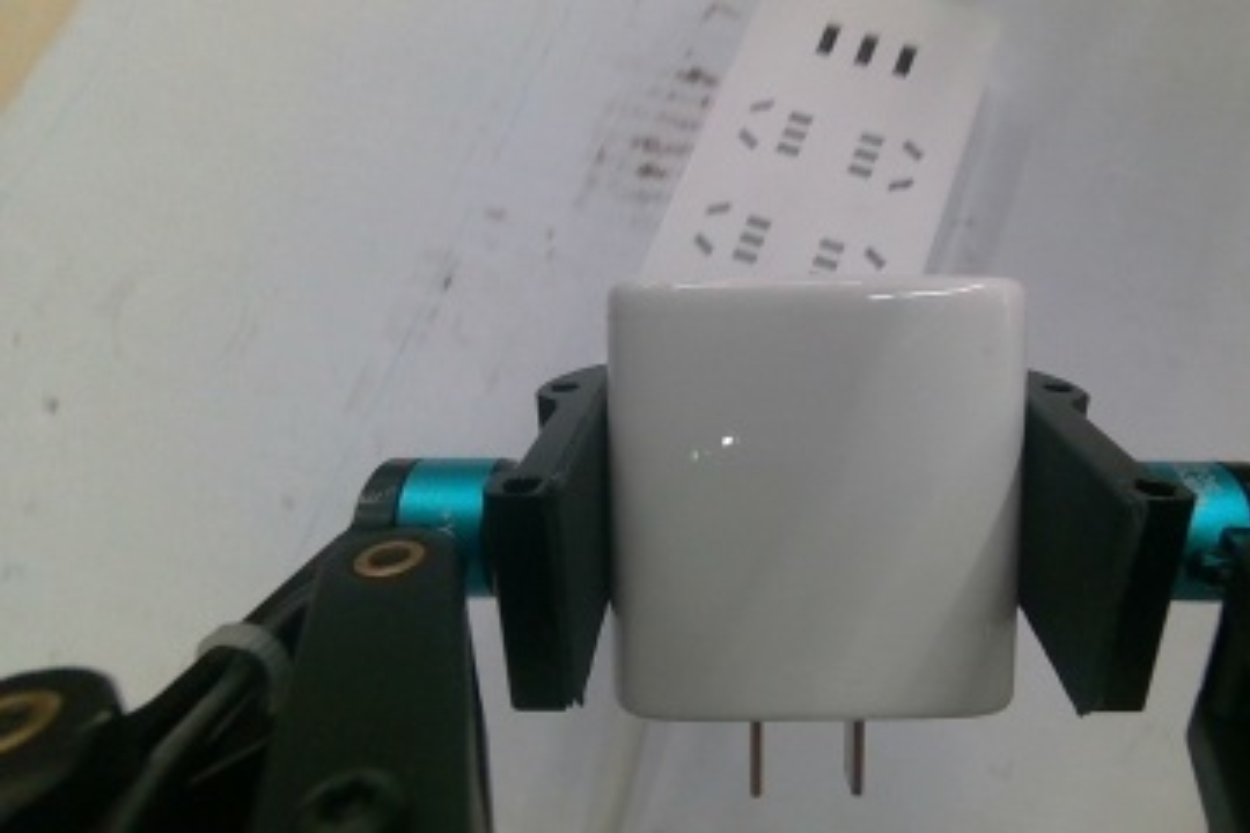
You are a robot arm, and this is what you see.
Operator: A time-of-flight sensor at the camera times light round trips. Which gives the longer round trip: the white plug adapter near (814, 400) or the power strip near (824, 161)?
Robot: the power strip
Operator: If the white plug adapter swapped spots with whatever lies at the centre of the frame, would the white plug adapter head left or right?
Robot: left
